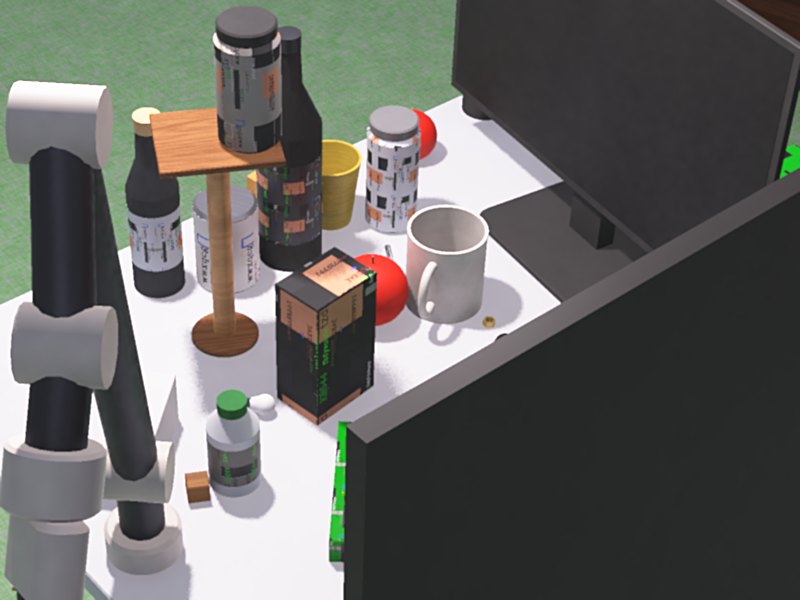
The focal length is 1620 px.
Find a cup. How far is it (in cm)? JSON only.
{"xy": [339, 183], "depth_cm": 192.9}
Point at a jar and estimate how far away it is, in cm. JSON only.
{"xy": [248, 79], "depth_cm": 156.9}
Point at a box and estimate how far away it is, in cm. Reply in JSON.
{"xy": [325, 334], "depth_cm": 164.7}
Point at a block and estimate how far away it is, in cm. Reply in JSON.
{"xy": [197, 486], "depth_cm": 161.4}
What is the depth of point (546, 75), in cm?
190.8
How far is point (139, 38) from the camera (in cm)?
373.0
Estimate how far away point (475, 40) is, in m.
2.020
